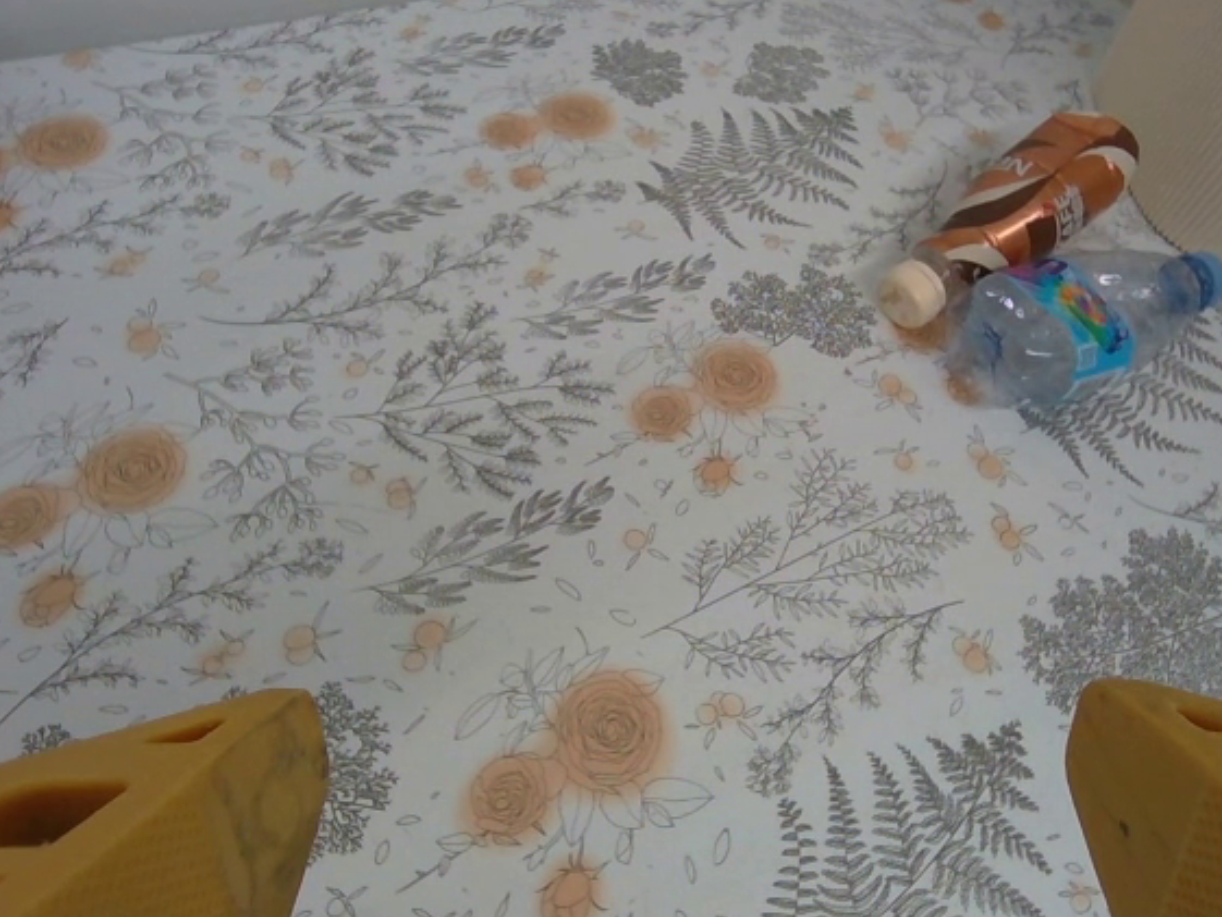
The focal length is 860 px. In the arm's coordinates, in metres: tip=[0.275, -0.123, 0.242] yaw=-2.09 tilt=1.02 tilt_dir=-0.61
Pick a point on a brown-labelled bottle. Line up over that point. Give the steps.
Brown-labelled bottle: at (1064, 175)
Spot straight below the gripper: (602, 882)
Offset right in the image ≈ 0.221 m
Offset up in the image ≈ 0.314 m
Image right, in the arm's axes = (cos(yaw), sin(yaw)) = (cos(-2.09), sin(-2.09)) = (-0.496, -0.868)
Image up, in the arm's axes = (-sin(yaw), cos(yaw)) = (0.868, -0.496)
Move = offset right · image right + offset up · image up = 0.221 · (-0.496, -0.868) + 0.314 · (0.868, -0.496) = (0.163, -0.348) m
Target = tip + move = (0.275, -0.123) + (0.163, -0.348) = (0.438, -0.471) m
Length of the move = √(0.163² + (-0.348)²) = 0.384 m
Lined up already (within 0.02 m)? 0.384 ≥ 0.02, so no
